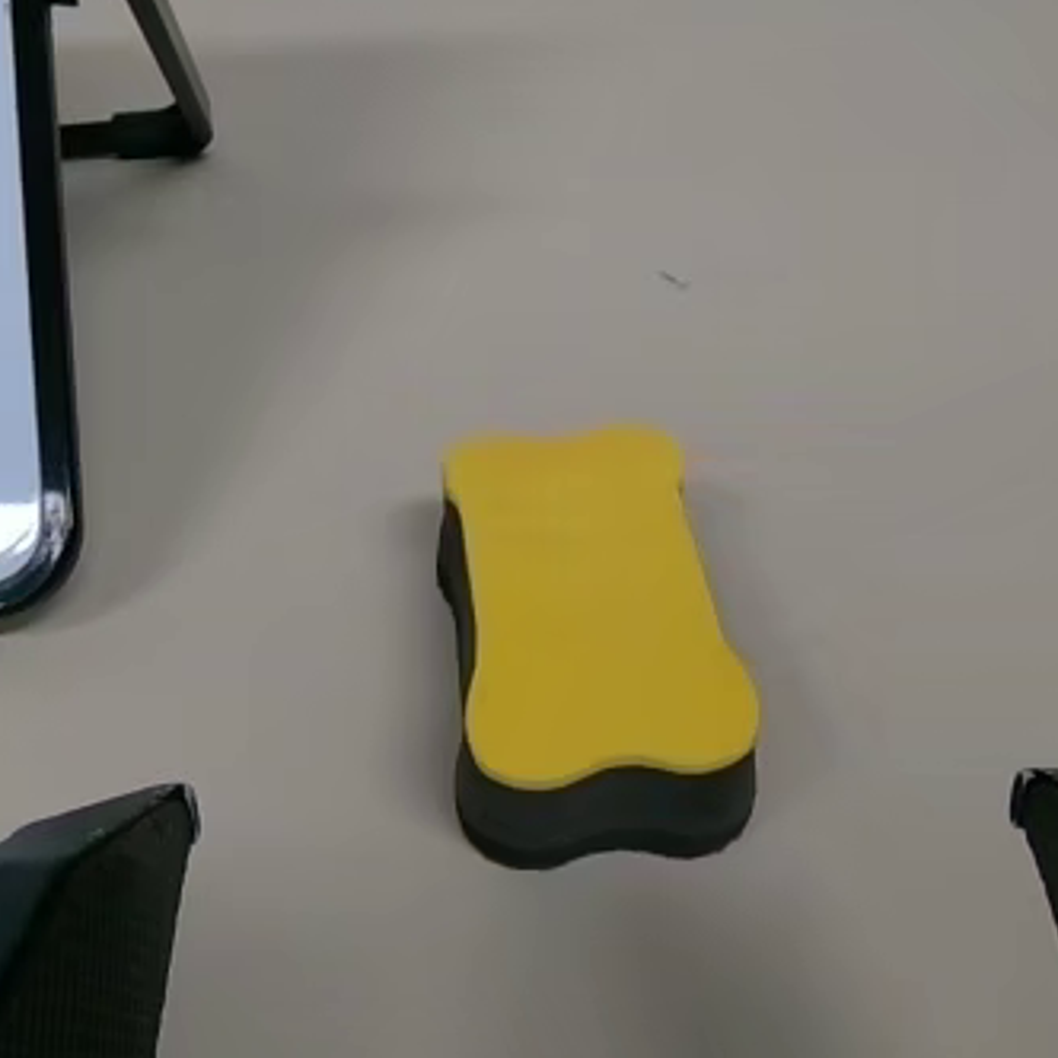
Query: 0.081 m of clearance, enough for the eraser?
Result: Yep
